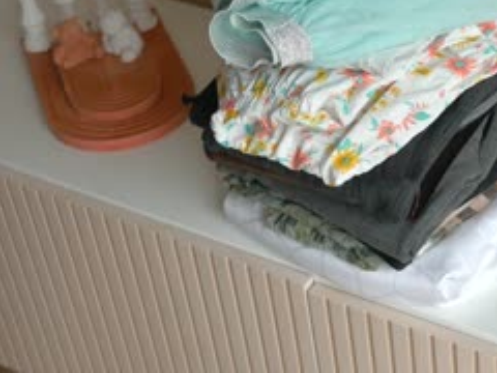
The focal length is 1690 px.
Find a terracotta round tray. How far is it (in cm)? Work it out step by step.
Pixel: (114, 96)
Edges: (42, 106), (191, 83)
Apparent span = √((191 − 42)² + (106 − 83)²) = 151 px
True span ≈ 18.3 cm
Depth = focal length × true span ÷ apparent span = 1690 × 18.3 ÷ 151 = 204.8 cm
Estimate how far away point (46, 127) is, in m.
2.050
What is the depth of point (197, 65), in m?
2.152
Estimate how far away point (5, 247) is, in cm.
210.7
